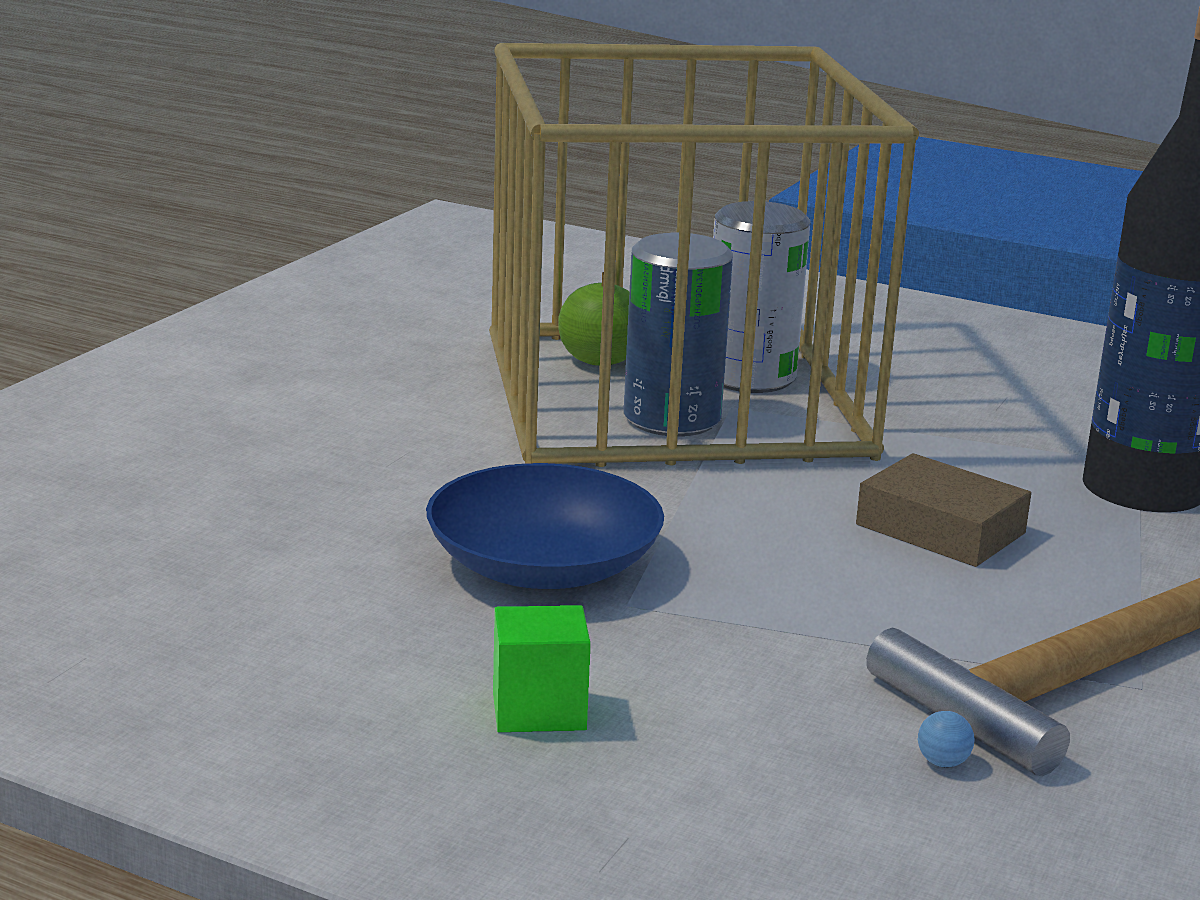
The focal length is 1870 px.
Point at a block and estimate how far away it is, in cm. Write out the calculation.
Position in the image: (541, 668)
Opposite edges: (540, 606), (542, 731)
Span in pixels = √((542 - 540)² + (731 - 606)²) = 125 px
Actual span ≈ 6.0 cm
Depth = focal length × actual span / span in pixels = 1870 × 6.0 / 125 = 89.8 cm
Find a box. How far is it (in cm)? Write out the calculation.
Position in the image: (943, 509)
Opposite edges: (861, 483), (1021, 534)
Span in pixels = √((1021 - 861)² + (534 - 483)²) = 168 px
Actual span ≈ 9.9 cm
Depth = focal length × actual span / span in pixels = 1870 × 9.9 / 168 = 110.2 cm
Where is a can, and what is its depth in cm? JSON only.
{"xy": [772, 293], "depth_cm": 128.0}
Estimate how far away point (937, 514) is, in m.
1.084
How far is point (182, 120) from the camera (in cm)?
443.8
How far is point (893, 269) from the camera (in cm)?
116.2
